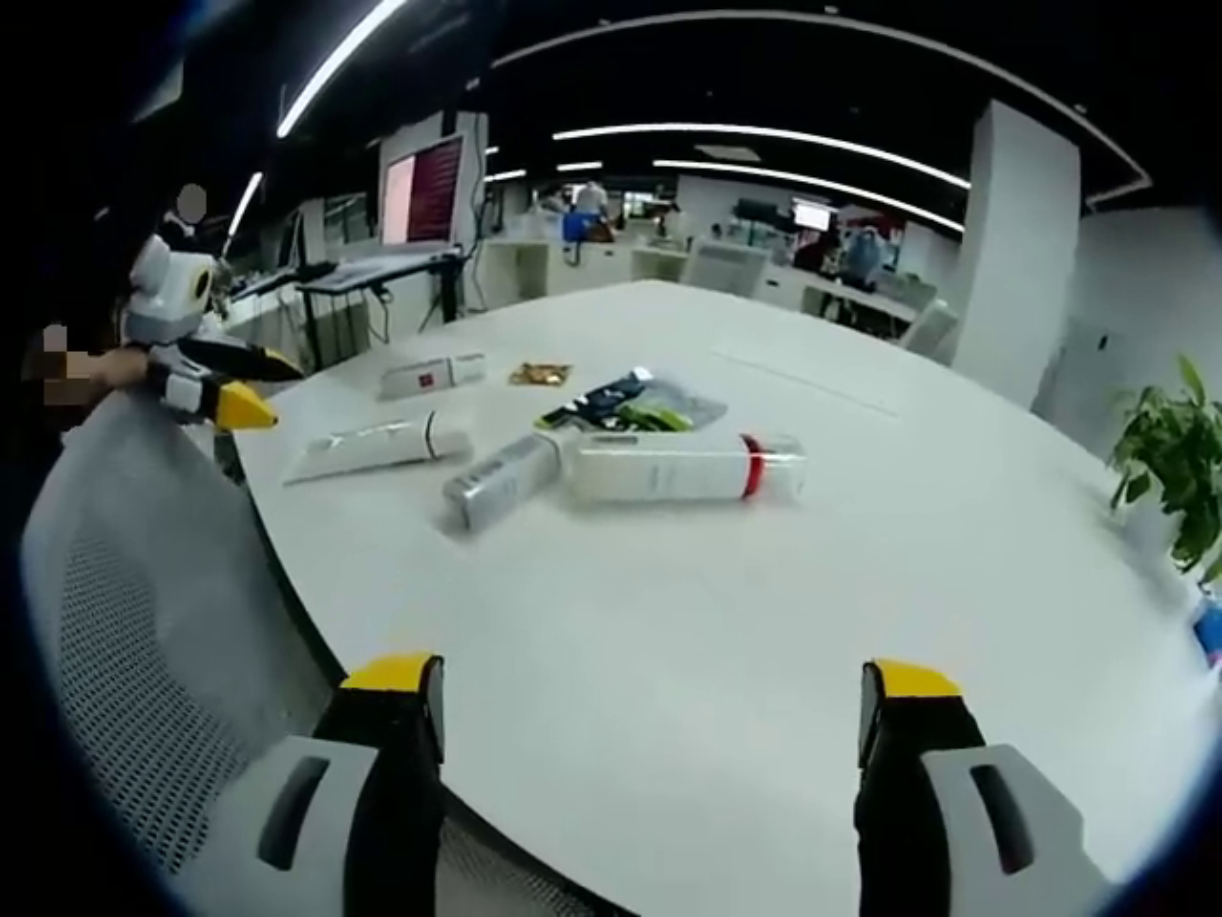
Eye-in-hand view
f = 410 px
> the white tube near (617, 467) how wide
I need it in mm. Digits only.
44
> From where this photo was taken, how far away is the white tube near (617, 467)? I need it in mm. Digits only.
259
